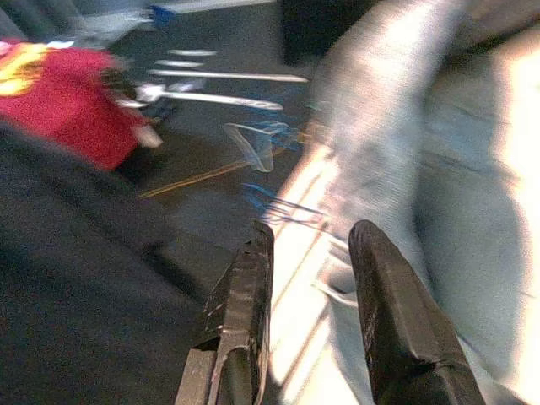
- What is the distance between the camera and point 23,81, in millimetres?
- 1120 millimetres.
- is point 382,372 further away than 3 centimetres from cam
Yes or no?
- Yes.
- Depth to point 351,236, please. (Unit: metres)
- 0.098 metres.
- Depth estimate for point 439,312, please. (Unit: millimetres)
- 67 millimetres.
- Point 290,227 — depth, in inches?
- 39.5 inches.
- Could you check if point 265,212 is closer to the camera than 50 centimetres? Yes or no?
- No.
